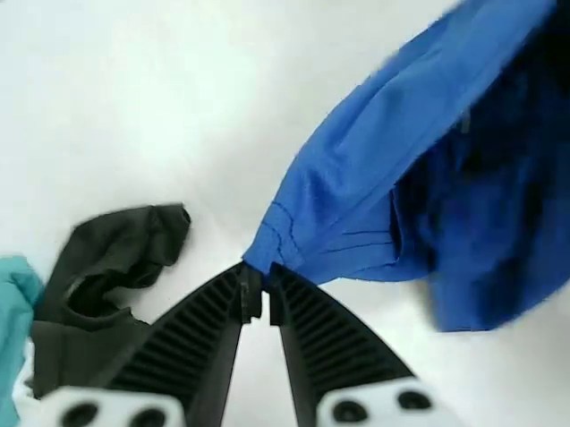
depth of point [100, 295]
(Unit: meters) Looking through the camera, point [100, 295] is about 0.334 meters away.
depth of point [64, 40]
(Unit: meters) Looking through the camera, point [64, 40] is about 0.375 meters away.
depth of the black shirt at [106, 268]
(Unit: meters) Looking through the camera, the black shirt at [106, 268] is about 0.297 meters away.
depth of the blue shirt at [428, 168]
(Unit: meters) Looking through the camera, the blue shirt at [428, 168] is about 0.259 meters away.
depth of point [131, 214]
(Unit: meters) Looking through the camera, point [131, 214] is about 0.314 meters away.
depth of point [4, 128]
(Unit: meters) Looking through the camera, point [4, 128] is about 0.396 meters away.
